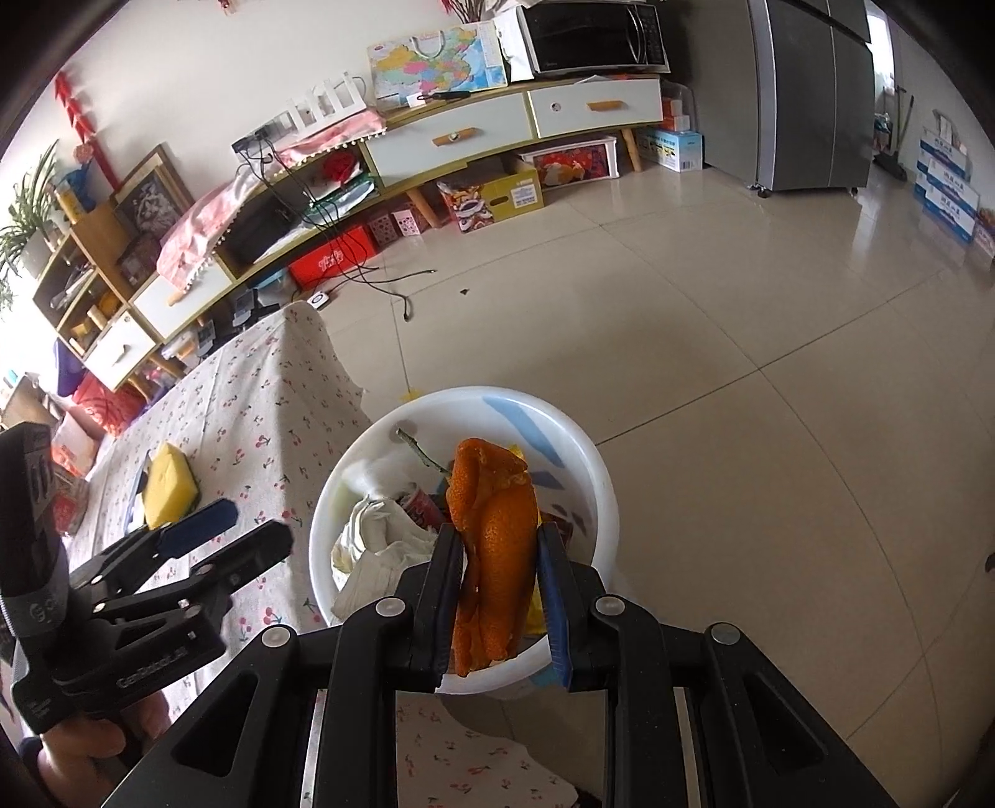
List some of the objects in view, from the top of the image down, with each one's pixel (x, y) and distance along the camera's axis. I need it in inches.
yellow cardboard box: [484, 193], 36.7 in
red box: [356, 245], 41.1 in
white trash bin: [570, 478], 9.9 in
crumpled white tissue: [379, 541], 6.8 in

